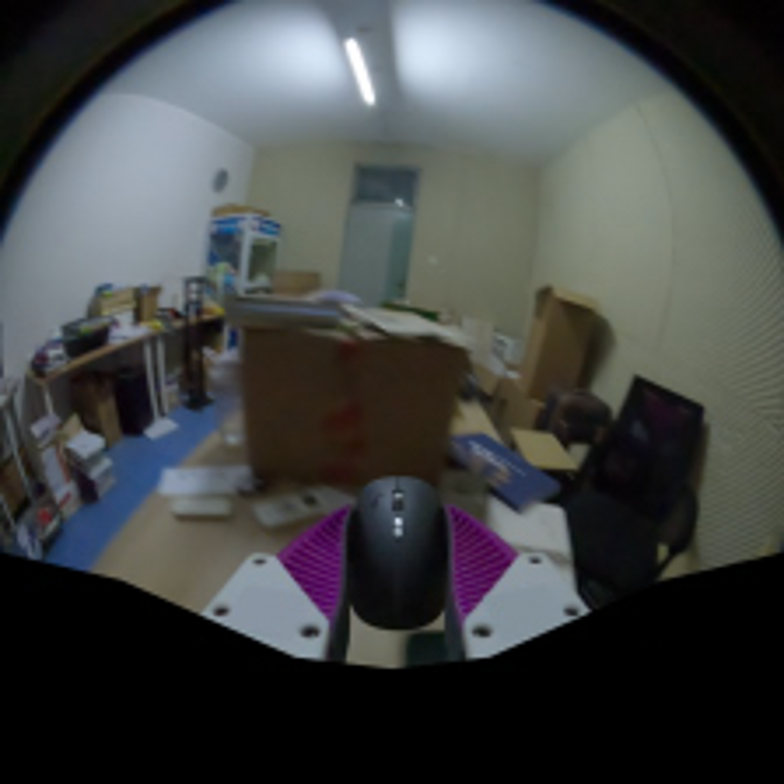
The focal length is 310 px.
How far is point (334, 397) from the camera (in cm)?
53.1
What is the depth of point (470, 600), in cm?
7.7
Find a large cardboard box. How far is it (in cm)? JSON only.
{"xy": [330, 407], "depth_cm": 53.7}
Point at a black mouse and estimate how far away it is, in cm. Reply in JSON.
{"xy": [397, 544], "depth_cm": 12.1}
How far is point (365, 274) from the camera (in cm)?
351.9
